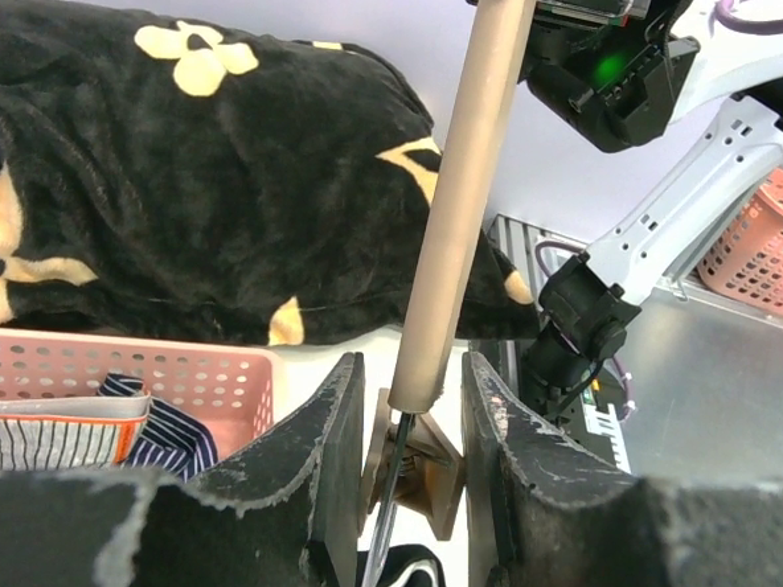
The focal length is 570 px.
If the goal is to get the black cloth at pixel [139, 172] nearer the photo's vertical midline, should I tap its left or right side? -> Left.
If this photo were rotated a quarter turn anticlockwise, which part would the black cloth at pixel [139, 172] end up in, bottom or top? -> Bottom.
